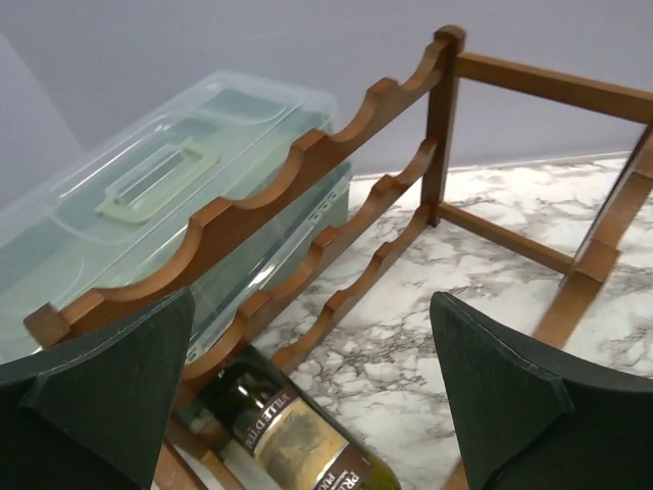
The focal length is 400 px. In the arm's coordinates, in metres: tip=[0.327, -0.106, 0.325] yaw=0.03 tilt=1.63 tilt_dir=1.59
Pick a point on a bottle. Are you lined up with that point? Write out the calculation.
Bottle: pixel (302, 448)
Where the gripper would land, going straight down: (347, 471)
Offset right in the picture: about -0.037 m
Offset up in the picture: about 0.017 m
Picture right, in the arm's axes = (cos(yaw), sin(yaw)) = (cos(0.03), sin(0.03)) = (1.000, 0.030)
Picture up, in the arm's axes = (-sin(yaw), cos(yaw)) = (-0.030, 1.000)
Move = offset right * picture right + offset up * picture up = -0.037 * (1.000, 0.030) + 0.017 * (-0.030, 1.000) = (-0.038, 0.016) m
Target = tip + move = (0.327, -0.106) + (-0.038, 0.016) = (0.289, -0.090) m
Length of the move = sqrt((-0.038)^2 + 0.016^2) = 0.041 m
Lined up (within 0.02 m)? 0.041 >= 0.02, so no
